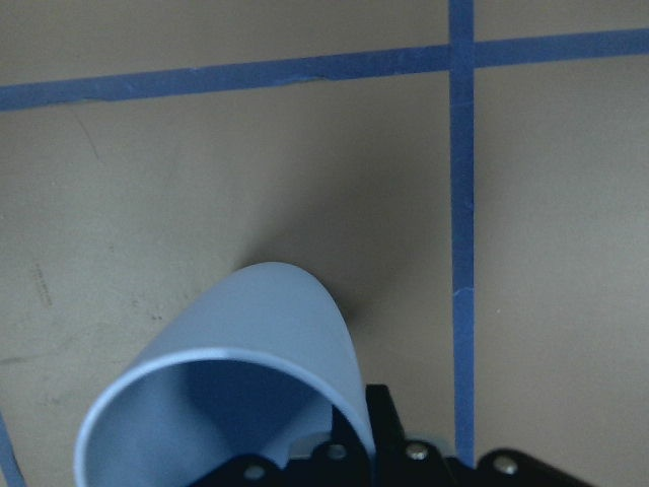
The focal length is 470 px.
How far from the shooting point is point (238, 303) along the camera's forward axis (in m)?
0.150

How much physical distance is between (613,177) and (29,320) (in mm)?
270

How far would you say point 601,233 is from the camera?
0.211 meters

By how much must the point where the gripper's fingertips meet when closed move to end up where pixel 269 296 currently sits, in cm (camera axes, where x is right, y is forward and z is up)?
(-3.1, 0.2, 3.9)

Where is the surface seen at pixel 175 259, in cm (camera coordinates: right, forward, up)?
(-6.8, 21.1, -0.7)

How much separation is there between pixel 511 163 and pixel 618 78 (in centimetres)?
5.3

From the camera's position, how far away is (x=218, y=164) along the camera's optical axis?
199 mm

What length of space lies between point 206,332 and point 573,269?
6.74 inches

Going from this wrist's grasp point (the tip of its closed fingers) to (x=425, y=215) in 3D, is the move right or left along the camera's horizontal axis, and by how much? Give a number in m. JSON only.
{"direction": "right", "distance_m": 0.032}

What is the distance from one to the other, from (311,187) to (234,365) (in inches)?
3.51

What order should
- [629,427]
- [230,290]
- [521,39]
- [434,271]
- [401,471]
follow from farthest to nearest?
[629,427]
[434,271]
[521,39]
[230,290]
[401,471]

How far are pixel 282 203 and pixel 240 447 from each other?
10.0 centimetres

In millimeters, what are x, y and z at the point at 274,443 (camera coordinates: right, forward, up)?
(-20, 180, -77)

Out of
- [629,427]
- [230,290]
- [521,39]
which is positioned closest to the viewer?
[230,290]

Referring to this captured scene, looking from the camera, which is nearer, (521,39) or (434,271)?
(521,39)

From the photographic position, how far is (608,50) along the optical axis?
188mm

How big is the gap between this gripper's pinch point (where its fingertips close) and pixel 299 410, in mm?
39

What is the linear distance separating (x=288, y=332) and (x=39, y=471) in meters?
0.199

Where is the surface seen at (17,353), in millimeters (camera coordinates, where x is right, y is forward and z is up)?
(-148, 224, -53)

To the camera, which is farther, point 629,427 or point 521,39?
point 629,427

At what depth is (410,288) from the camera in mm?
218

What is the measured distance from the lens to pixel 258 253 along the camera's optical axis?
211 millimetres

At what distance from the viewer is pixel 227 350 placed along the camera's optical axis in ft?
0.389

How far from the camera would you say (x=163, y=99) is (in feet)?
0.627

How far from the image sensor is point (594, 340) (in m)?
0.227

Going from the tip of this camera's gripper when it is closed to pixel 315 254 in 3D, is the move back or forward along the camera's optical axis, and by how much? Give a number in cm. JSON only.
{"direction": "forward", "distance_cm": 5.2}

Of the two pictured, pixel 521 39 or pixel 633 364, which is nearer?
pixel 521 39
